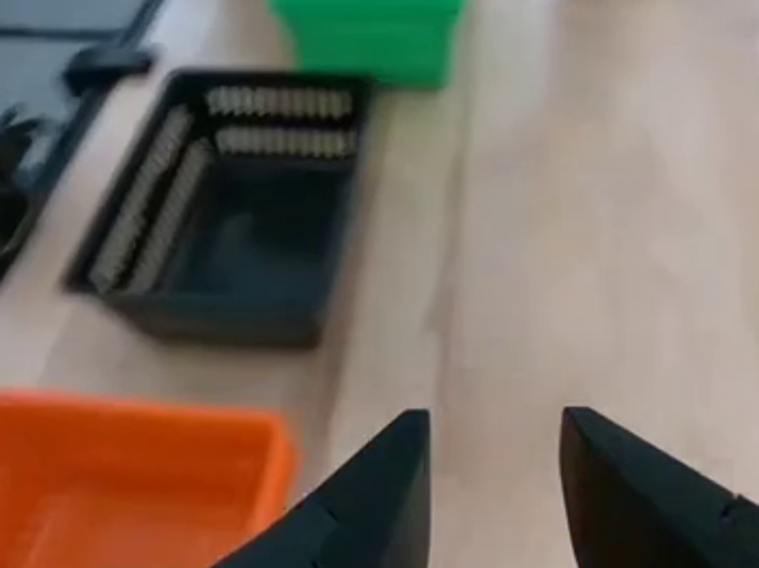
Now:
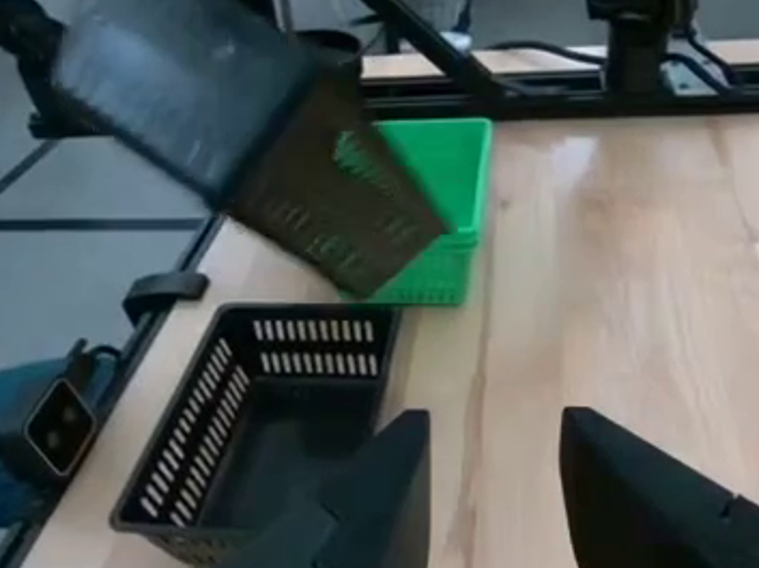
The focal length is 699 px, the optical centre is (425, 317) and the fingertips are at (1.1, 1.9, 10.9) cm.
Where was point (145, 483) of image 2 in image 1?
[97, 248]
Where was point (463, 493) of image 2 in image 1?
[441, 281]
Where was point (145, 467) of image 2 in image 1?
[96, 233]
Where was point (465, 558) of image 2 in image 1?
[443, 337]
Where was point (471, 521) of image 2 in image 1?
[449, 303]
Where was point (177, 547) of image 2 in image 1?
[141, 321]
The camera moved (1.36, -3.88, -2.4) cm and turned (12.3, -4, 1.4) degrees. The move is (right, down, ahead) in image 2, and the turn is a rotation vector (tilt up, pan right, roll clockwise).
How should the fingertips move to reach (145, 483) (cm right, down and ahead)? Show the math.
In image 1: (97, 248)
Lens distortion: small
Without the rotation = (97, 248) rotated by (-12.3, 4, -1.4) degrees = (154, 406)
Disparity in y = 406 - 483 = -77 px
Pixels from centre = 406 - 317 = 89 px
Depth = (focal length * move down - pixels from centre * move ahead) / disparity = (699 * (-3.88) - 89 * (-2.4)) / (-77) = (-2712.12 - (-213.6)) / (-77) = -2498.52 / (-77) = 32.4 cm
Right of the camera: about -13.2 cm
Down from the camera: about 7.7 cm
From the fingertips = (right, down, depth) - fingertips = (-13.2, 7.7, 32.4) - (1.1, 1.9, 10.9) = (-14.3, 5.8, 21.5) cm
Between the fingers? no
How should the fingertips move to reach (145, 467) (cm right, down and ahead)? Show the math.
In image 1: (96, 233)
Lens distortion: small
Without the rotation = (96, 233) rotated by (-12.3, 4, -1.4) degrees = (154, 391)
Disparity in y = 391 - 467 = -76 px
Pixels from centre = 391 - 317 = 74 px
Depth = (focal length * move down - pixels from centre * move ahead) / disparity = (699 * (-3.88) - 74 * (-2.4)) / (-76) = (-2712.12 - (-177.6)) / (-76) = -2534.52 / (-76) = 33.3 cm
Right of the camera: about -13.5 cm
Down from the camera: about 7.2 cm
From the fingertips = (right, down, depth) - fingertips = (-13.5, 7.2, 33.3) - (1.1, 1.9, 10.9) = (-14.6, 5.3, 22.4) cm
Between the fingers? no
